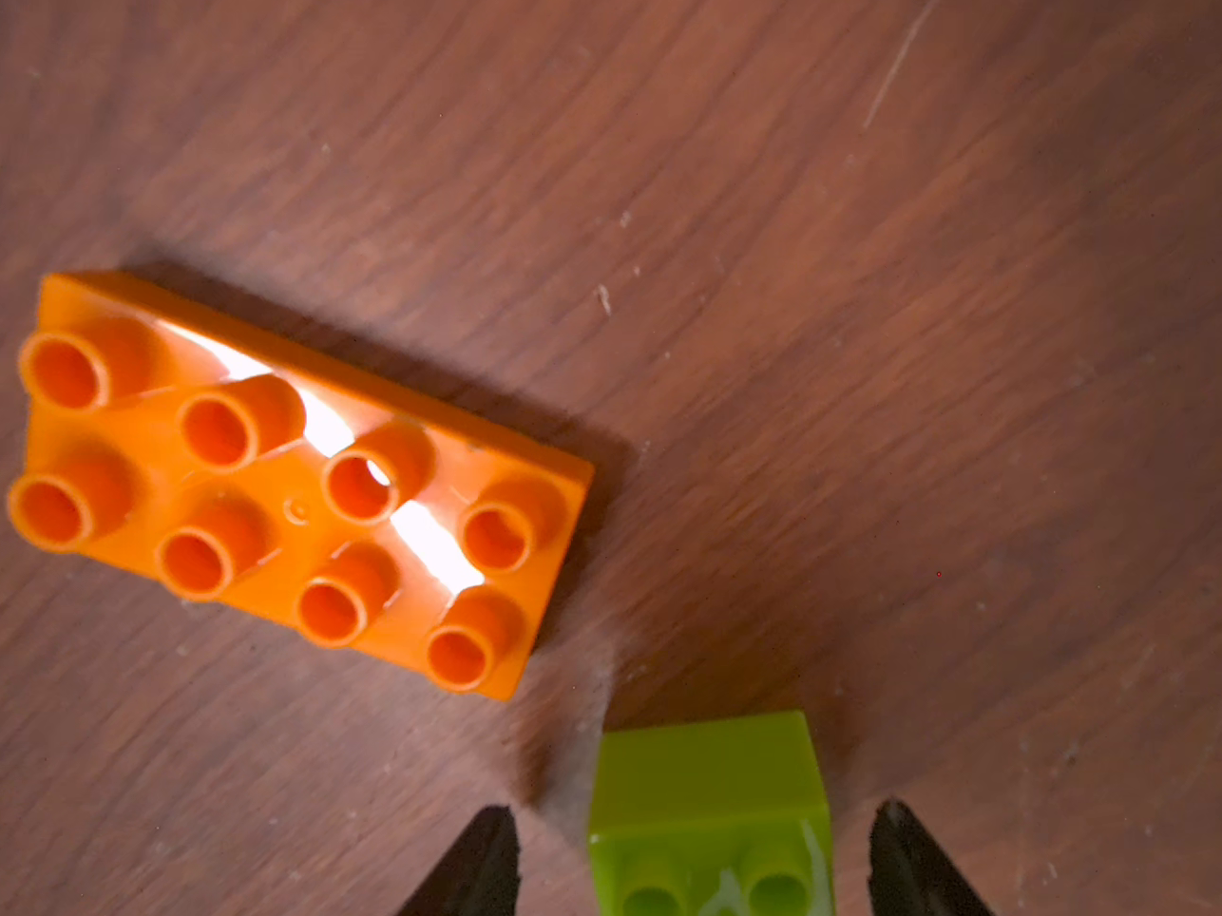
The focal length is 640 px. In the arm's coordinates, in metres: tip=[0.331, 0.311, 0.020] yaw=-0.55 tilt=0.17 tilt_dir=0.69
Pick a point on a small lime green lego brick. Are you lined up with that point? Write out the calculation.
Small lime green lego brick: pixel (711, 870)
Spot straight below the gripper: (702, 844)
Offset right in the image ≈ 0.000 m
Offset up in the image ≈ 0.005 m (measured in the arm's xy plane; from this camera angle, the point appears below the landing spot)
Image right, in the arm's axes = (cos(yaw), sin(yaw)) = (cos(-0.55), sin(-0.55)) = (0.853, -0.523)
Image up, in the arm's axes = (-sin(yaw), cos(yaw)) = (0.523, 0.853)
Move = offset right * image right + offset up * image up = 0.000 * (0.853, -0.523) + 0.005 * (0.523, 0.853) = (0.003, 0.004) m
New position = tip + move = (0.331, 0.311) + (0.003, 0.004) = (0.334, 0.315) m
Distance to move = sqrt(0.003^2 + 0.004^2) = 0.005 m
Lined up (within 0.02 m)? 0.005 < 0.02, so yes
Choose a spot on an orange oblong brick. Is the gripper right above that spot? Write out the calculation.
Orange oblong brick: pixel (290, 483)
Spot straight below the gripper: (702, 844)
Offset right in the image ≈ -0.053 m
Offset up in the image ≈ 0.052 m
Image right, in the arm's axes = (cos(yaw), sin(yaw)) = (cos(-0.55), sin(-0.55)) = (0.853, -0.523)
Image up, in the arm's axes = (-sin(yaw), cos(yaw)) = (0.523, 0.853)
Move = offset right * image right + offset up * image up = -0.053 * (0.853, -0.523) + 0.052 * (0.523, 0.853) = (-0.018, 0.072) m
New position = tip + move = (0.331, 0.311) + (-0.018, 0.072) = (0.313, 0.383) m
Distance to move = sqrt((-0.018)^2 + 0.072^2) = 0.074 m
Lined up (within 0.02 m)? 0.074 >= 0.02, so no
